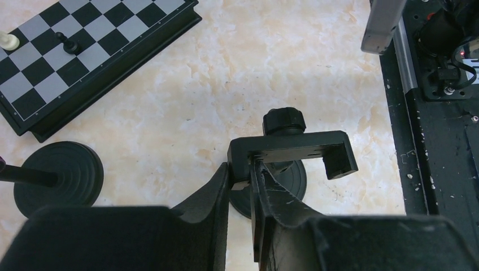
(1) how much further forward from the fingertips to the chessboard seen at <53, 81>
(A) 14 cm
(B) 20 cm
(C) 28 cm
Solution: B
(2) Horizontal alignment with the chessboard seen at <53, 81> requires moving which way, left or right?
(A) left
(B) right
Solution: A
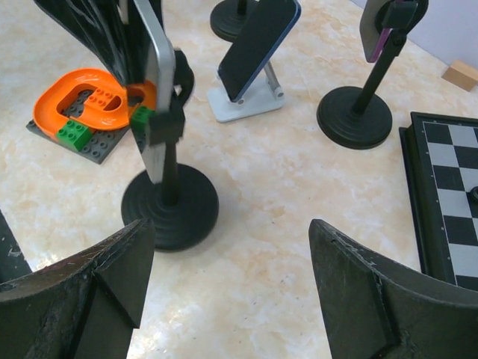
(3) how much further forward from the fingertips to the phone seen at <274, 16>
(A) 31 cm
(B) 62 cm
Solution: A
(4) Horizontal alignment with the white holder seen at <263, 97> requires moving which way, left or right?
(A) right
(B) left
Solution: A
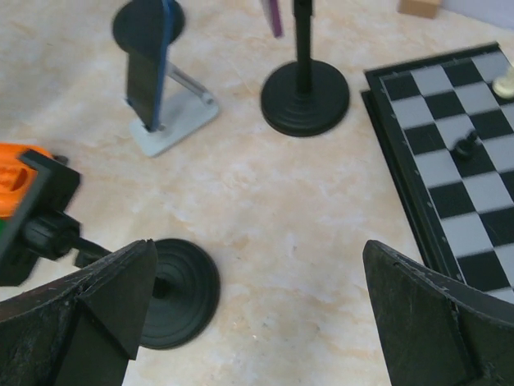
(5) how much further forward from the fingertips to the chessboard seen at <511, 225>
(A) 45 cm
(B) 22 cm
(C) 5 cm
(D) 11 cm
Solution: D
(6) Horizontal alignment with the chessboard seen at <511, 225> requires moving which way, left or right?
(A) right
(B) left
Solution: A
